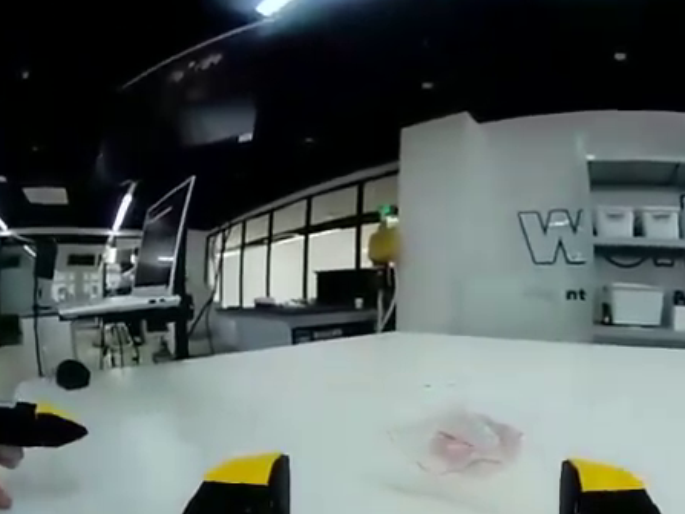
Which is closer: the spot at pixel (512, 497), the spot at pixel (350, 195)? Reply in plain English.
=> Should be the spot at pixel (512, 497).
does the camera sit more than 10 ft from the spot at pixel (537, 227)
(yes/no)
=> no
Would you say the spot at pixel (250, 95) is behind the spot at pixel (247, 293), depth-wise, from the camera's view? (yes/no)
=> no
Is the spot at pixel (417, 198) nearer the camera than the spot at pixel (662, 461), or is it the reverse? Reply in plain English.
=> It looks like the spot at pixel (662, 461) is nearer.
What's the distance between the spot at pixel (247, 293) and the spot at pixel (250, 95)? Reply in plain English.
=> I get 17.7 ft.
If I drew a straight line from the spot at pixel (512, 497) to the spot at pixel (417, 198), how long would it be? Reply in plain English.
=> Looks like 9.6 ft.
